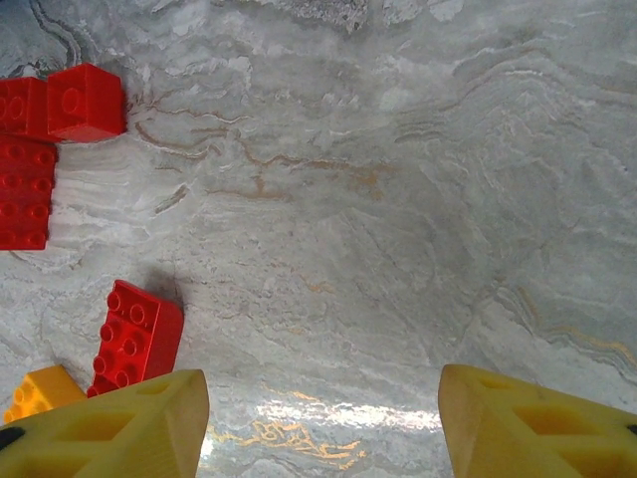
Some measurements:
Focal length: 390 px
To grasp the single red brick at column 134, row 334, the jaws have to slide left.
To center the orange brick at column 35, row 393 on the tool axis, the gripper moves 6 in to the left and 4 in down.
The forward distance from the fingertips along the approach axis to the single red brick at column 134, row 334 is 3 in.
